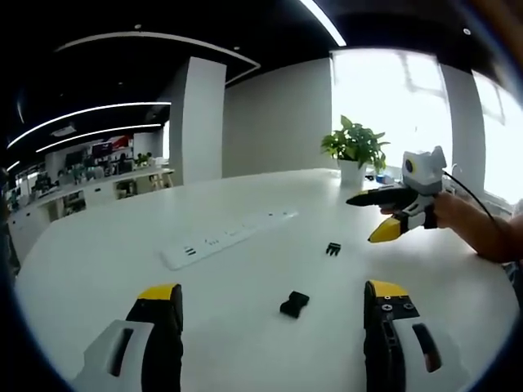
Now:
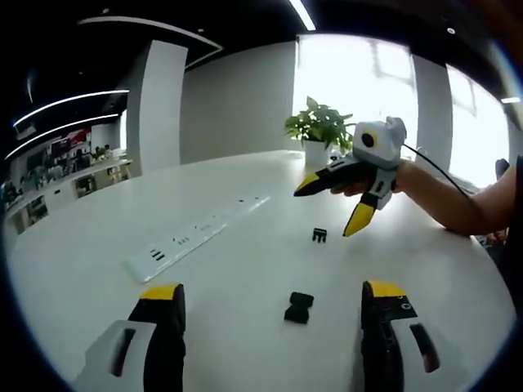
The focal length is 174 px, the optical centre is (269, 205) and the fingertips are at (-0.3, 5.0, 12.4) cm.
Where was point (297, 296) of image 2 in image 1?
[294, 295]
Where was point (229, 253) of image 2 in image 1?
[250, 256]
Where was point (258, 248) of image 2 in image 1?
[276, 255]
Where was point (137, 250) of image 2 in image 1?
[170, 246]
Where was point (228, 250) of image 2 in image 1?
[250, 253]
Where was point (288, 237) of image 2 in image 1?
[306, 248]
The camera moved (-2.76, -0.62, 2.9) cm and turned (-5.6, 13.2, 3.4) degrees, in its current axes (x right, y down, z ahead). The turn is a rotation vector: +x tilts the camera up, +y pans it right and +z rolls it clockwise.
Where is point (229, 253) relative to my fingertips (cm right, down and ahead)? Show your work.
Same point in image 1: (250, 256)
Lens distortion: too large to triangulate
Depth by eye ≈ 19.5 cm
Right of the camera ≈ -4.7 cm
Down from the camera ≈ 5.7 cm
Offset = (right, down, depth) - fingertips = (-4.7, 5.7, 19.5) - (-0.3, 5.0, 12.4) = (-4.4, 0.7, 7.1) cm
Between the fingers? no
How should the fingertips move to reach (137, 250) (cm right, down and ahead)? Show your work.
Same point in image 1: (170, 246)
Lens distortion: too large to triangulate
Depth by eye ≈ 17.6 cm
Right of the camera ≈ -17.5 cm
Down from the camera ≈ 6.0 cm
Offset = (right, down, depth) - fingertips = (-17.5, 6.0, 17.6) - (-0.3, 5.0, 12.4) = (-17.2, 1.0, 5.2) cm
Between the fingers? no
